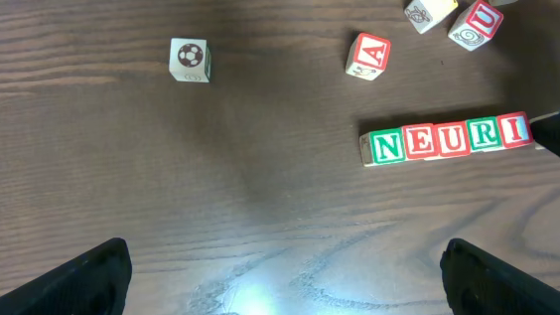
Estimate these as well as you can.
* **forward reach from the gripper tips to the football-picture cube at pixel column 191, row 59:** 21 cm
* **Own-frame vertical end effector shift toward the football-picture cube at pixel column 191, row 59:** up
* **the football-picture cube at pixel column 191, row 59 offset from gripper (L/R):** left 8 cm
